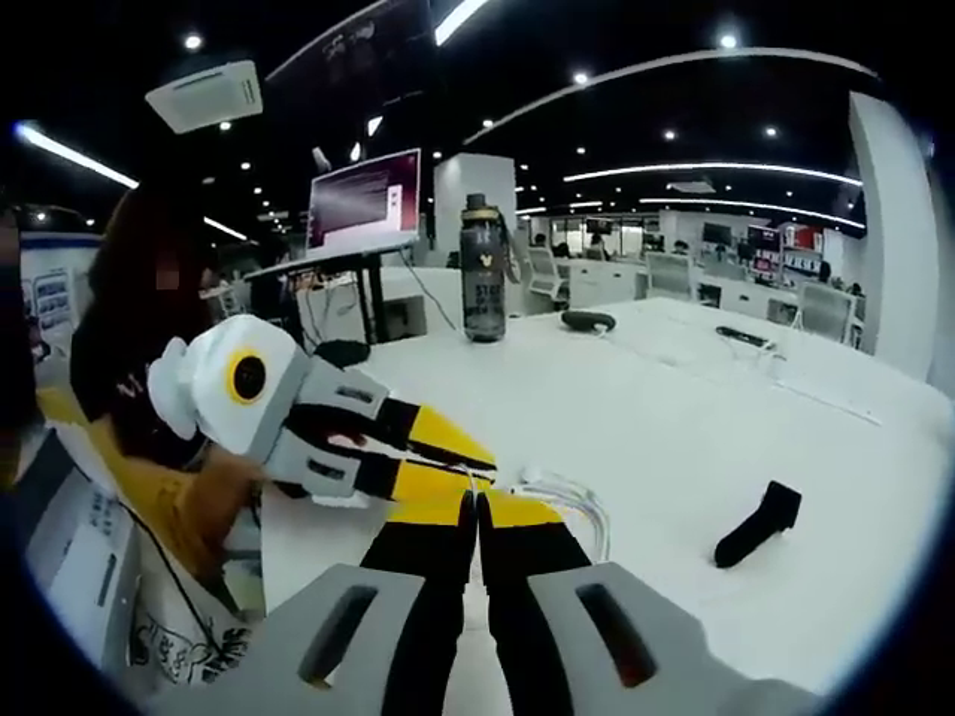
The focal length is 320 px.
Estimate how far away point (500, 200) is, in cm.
449.3
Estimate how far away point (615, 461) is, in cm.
21.5
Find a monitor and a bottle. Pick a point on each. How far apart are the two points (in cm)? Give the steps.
Monitor: at (363, 205), depth ≈ 71.0 cm
Bottle: at (482, 223), depth ≈ 47.9 cm
Difference in the image plane ≈ 34.7 cm
Depth difference = 71.0 − 47.9 = 23.1 cm
Distance = √(difference in the image plane² + depth difference²) = √(34.7² + 23.1²) = 41.7 cm
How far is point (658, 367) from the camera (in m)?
0.398
